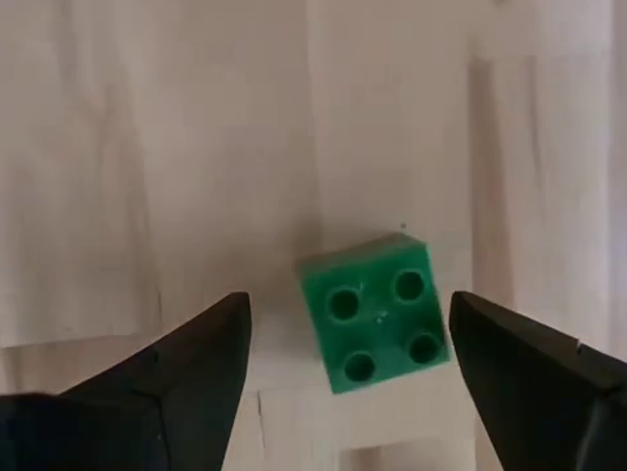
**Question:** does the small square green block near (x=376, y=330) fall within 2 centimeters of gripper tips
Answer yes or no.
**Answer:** Yes

